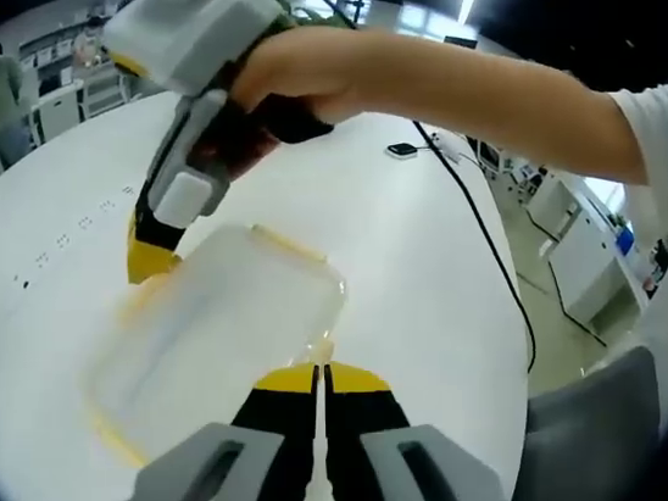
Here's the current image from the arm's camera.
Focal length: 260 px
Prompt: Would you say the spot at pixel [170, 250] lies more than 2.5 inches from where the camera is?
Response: Yes.

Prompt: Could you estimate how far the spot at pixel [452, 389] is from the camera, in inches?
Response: 7.9 inches.

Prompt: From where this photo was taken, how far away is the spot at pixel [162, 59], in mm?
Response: 60 millimetres.

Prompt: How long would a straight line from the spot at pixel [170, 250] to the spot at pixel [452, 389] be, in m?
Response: 0.255 metres.

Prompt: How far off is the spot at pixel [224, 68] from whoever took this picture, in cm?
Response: 7.8 centimetres.

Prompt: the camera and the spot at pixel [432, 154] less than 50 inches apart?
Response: Yes.

